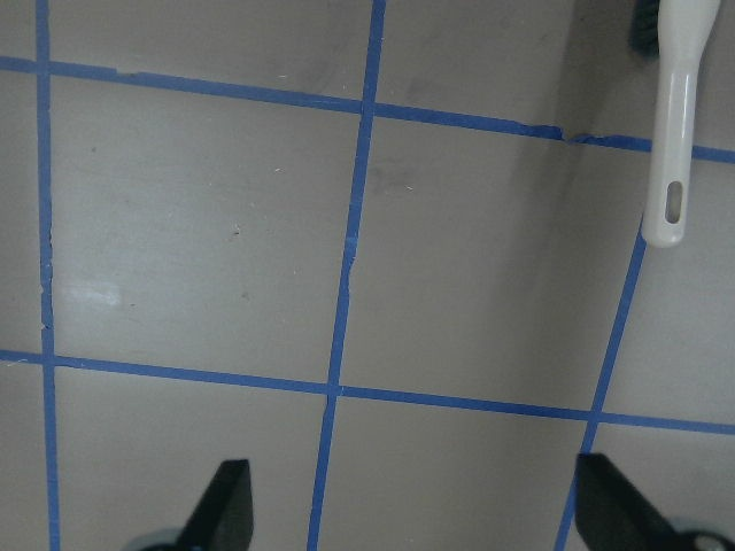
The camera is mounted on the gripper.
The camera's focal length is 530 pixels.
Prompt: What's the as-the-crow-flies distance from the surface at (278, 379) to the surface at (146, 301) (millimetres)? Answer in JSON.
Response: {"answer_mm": 130}

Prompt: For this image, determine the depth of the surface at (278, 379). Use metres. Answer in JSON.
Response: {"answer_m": 0.469}

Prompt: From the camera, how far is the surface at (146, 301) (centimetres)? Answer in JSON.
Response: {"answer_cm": 44.6}

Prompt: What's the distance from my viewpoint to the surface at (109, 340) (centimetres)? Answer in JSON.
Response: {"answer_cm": 45.5}

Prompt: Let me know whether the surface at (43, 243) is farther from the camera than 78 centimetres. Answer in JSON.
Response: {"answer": false}

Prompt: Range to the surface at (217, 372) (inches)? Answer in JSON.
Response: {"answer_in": 18.3}

